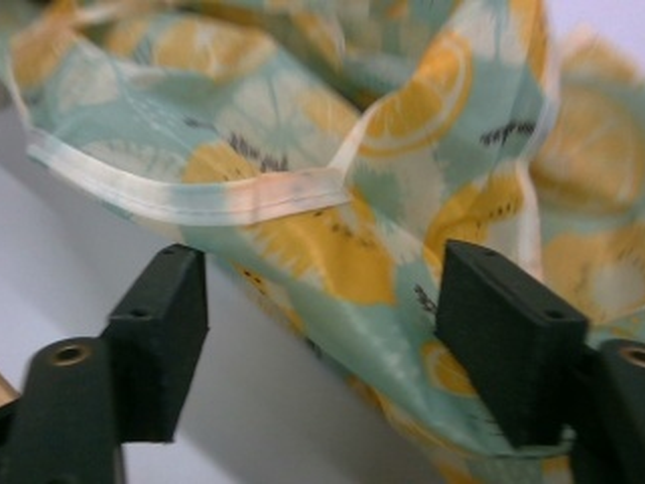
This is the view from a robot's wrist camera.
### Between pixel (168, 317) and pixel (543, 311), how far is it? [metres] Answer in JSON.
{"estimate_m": 0.061}

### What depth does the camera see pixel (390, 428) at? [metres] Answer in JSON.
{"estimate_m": 0.161}

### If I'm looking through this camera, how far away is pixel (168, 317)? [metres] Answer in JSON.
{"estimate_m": 0.071}

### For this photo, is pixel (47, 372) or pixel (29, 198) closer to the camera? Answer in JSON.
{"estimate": "pixel (47, 372)"}

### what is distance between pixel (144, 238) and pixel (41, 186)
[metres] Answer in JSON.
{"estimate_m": 0.066}

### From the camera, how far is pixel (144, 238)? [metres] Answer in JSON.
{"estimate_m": 0.195}

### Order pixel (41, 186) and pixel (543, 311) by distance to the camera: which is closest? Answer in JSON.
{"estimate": "pixel (543, 311)"}

